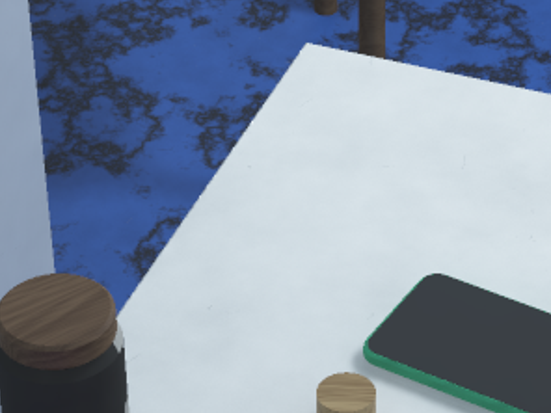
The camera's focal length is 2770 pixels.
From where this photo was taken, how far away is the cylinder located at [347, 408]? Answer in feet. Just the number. 4.5
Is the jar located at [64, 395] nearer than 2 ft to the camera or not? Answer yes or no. no
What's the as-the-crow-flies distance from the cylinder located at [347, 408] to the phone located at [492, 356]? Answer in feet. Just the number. 0.3
